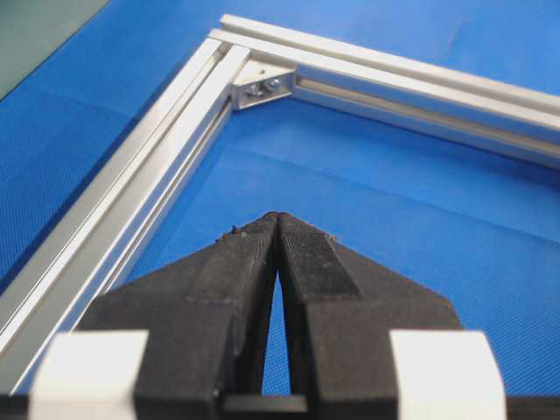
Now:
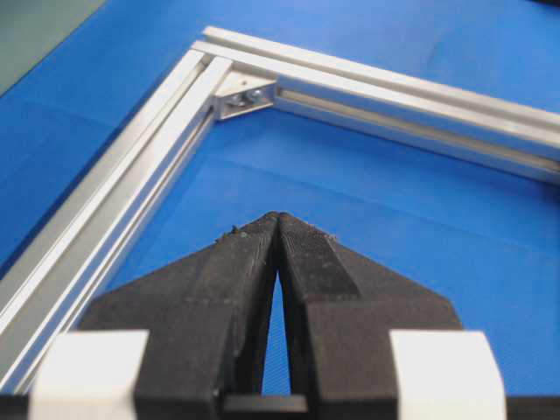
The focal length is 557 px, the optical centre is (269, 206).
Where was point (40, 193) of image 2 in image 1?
[57, 185]
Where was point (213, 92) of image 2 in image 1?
[231, 81]
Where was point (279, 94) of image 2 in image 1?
[298, 84]
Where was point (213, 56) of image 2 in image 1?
[231, 44]
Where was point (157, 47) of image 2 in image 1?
[174, 35]
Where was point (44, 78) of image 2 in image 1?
[60, 67]
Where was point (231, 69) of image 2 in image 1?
[249, 58]
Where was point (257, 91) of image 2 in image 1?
[276, 80]
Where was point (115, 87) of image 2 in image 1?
[131, 77]
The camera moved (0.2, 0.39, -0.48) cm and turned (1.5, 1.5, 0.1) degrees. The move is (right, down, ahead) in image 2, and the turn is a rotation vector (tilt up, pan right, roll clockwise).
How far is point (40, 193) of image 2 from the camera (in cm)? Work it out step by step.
Same point in image 1: (57, 185)
Lens distortion: small
Without the rotation = (57, 185) rotated by (-1.5, -1.5, -0.1) degrees = (40, 200)
Parallax in y = 200 - 193 = 7 px, too small to triangulate
Estimated depth ~ 29.8 cm
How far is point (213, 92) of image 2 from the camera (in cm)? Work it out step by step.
Same point in image 1: (231, 81)
Lens distortion: small
Without the rotation = (231, 81) rotated by (-1.5, -1.5, -0.1) degrees = (216, 96)
Parallax in y = 96 - 92 = 4 px, too small to triangulate
Estimated depth ~ 32.6 cm
